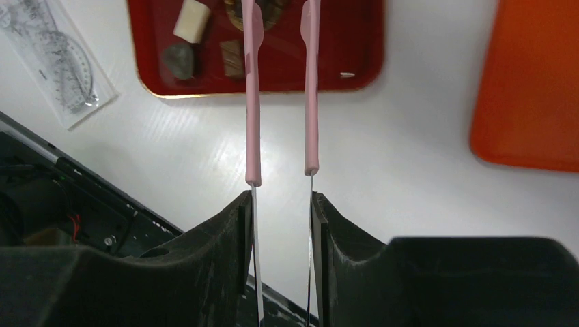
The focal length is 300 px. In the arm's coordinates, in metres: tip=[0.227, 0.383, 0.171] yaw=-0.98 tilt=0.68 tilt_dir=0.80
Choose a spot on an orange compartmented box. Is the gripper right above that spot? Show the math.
Orange compartmented box: at (525, 125)
Going straight down, the gripper lands at: (317, 148)
Gap right in the picture ≈ 0.191 m
Gap up in the picture ≈ 0.026 m
Picture right, in the arm's axes = (cos(yaw), sin(yaw)) = (cos(-0.98), sin(-0.98)) = (0.557, -0.830)
Picture up, in the arm's axes = (-sin(yaw), cos(yaw)) = (0.830, 0.557)
Move = gap right × picture right + gap up × picture up = 0.191 × (0.557, -0.830) + 0.026 × (0.830, 0.557) = (0.128, -0.144) m
New position = tip + move = (0.227, 0.383) + (0.128, -0.144) = (0.355, 0.239) m
Length of the move = √(0.128² + (-0.144)²) = 0.193 m
Lined up (within 0.02 m)? 0.193 ≥ 0.02, so no
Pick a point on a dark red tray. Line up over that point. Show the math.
Dark red tray: at (352, 18)
Going straight down, the gripper lands at: (317, 148)
Gap right in the picture ≈ 0.032 m
Gap up in the picture ≈ 0.122 m
Picture right, in the arm's axes = (cos(yaw), sin(yaw)) = (cos(-0.98), sin(-0.98)) = (0.557, -0.830)
Picture up, in the arm's axes = (-sin(yaw), cos(yaw)) = (0.830, 0.557)
Move = gap right × picture right + gap up × picture up = 0.032 × (0.557, -0.830) + 0.122 × (0.830, 0.557) = (0.119, 0.041) m
New position = tip + move = (0.227, 0.383) + (0.119, 0.041) = (0.346, 0.424) m
Length of the move = √(0.119² + 0.041²) = 0.126 m
Already lined up (within 0.02 m)? 0.126 ≥ 0.02, so no
